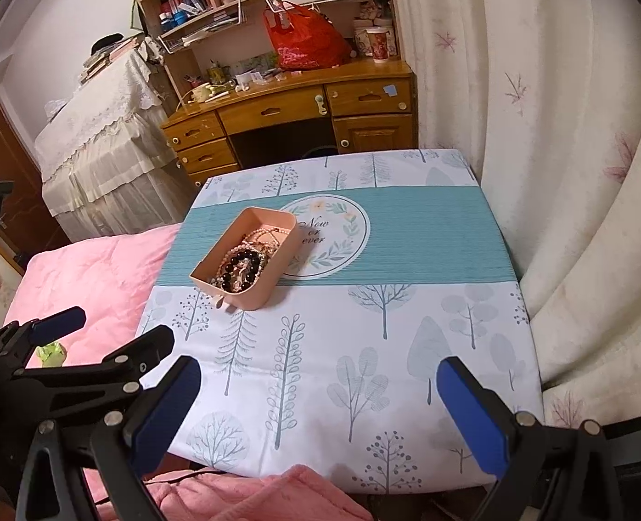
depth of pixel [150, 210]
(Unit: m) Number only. 1.449
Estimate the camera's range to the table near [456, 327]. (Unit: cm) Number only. 33.5
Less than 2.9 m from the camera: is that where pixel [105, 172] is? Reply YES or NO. YES.
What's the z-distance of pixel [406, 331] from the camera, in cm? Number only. 34.9
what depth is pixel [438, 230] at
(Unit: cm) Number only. 44.3
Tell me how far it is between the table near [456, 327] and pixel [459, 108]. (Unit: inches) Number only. 22.6
